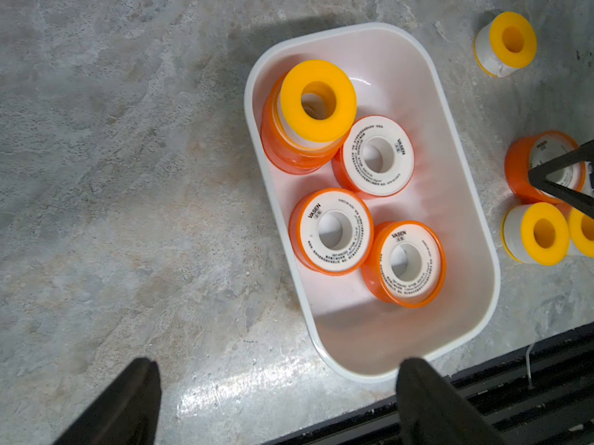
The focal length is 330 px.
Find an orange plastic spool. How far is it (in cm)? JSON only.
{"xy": [406, 262], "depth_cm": 31.3}
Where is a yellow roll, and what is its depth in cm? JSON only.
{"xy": [535, 232], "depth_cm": 33.3}
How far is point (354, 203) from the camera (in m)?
0.283
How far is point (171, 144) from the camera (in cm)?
28.5
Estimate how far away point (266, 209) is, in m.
0.293
